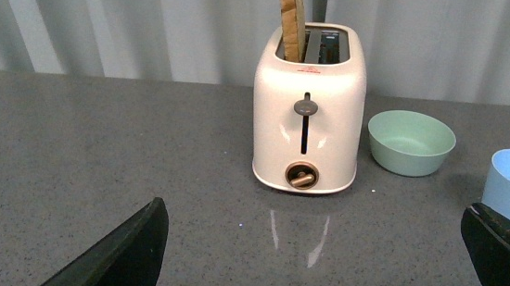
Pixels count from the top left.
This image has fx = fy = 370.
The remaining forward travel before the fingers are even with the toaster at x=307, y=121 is 265 mm.
